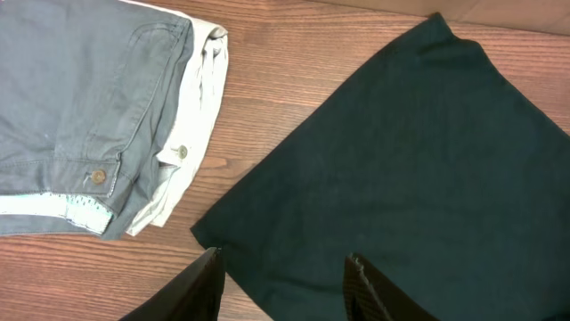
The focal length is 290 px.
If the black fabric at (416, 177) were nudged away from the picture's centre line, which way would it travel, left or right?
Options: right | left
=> right
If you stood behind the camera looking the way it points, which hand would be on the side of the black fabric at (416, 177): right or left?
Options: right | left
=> right
